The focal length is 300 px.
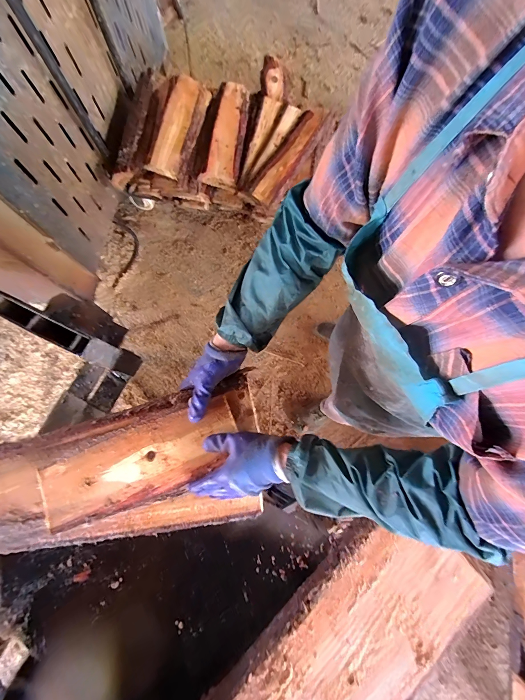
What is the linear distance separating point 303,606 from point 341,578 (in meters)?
0.073

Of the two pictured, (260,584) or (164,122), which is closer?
(260,584)

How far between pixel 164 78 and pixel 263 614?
2554mm

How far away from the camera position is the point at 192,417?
1.523 feet

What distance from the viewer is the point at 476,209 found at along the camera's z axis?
168 millimetres

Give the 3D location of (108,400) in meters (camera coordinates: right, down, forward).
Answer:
(-0.314, 0.102, 0.605)

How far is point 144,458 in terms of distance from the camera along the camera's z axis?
465 millimetres

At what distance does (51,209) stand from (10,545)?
1034 mm

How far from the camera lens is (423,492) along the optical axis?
30.8 cm

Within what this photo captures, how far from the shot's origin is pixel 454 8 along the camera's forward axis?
16.3 centimetres

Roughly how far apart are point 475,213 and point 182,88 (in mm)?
1466

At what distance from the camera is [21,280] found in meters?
1.230

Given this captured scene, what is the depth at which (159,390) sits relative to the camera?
4.337 feet

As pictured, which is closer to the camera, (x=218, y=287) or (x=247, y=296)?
(x=247, y=296)

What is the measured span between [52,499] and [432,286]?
1.867 feet

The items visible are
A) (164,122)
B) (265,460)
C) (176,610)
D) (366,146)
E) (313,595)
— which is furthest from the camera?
(164,122)

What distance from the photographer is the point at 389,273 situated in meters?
0.270

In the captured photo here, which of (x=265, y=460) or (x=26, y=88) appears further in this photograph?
(x=26, y=88)

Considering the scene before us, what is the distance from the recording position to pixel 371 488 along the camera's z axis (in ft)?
1.127

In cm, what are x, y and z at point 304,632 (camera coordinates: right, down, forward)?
(6.2, 42.1, 44.4)

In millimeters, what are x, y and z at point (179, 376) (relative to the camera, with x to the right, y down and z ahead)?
(-378, 118, 1347)

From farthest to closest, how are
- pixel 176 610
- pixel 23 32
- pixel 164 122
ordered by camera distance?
pixel 164 122, pixel 23 32, pixel 176 610

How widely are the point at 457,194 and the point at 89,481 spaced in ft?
1.848
